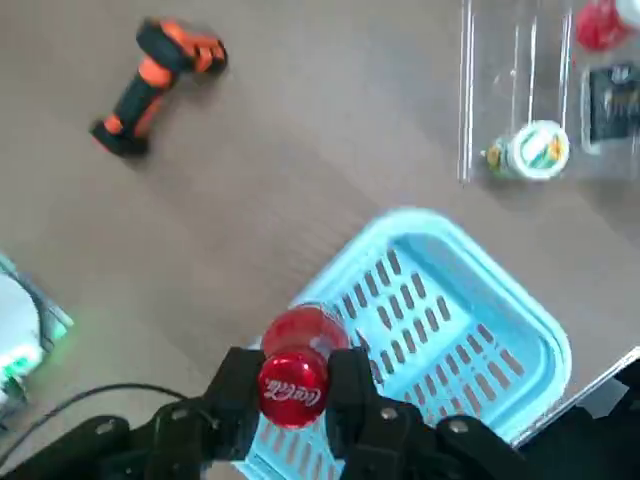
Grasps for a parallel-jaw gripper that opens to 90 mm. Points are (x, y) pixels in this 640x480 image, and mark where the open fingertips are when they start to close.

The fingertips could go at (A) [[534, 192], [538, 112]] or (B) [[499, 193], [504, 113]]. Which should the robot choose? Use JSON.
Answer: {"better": "A", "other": "slips"}

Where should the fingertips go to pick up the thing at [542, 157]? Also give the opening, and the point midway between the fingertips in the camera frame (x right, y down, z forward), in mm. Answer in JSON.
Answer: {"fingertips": [[522, 117], [533, 188]], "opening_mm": 78, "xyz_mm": [222, -98, 416]}

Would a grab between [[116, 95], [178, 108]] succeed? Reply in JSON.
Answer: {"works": true}

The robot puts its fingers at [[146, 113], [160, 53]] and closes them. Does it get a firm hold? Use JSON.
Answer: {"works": false, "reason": "too_narrow"}

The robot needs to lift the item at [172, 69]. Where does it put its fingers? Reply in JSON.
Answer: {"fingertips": [[133, 67], [174, 103]]}

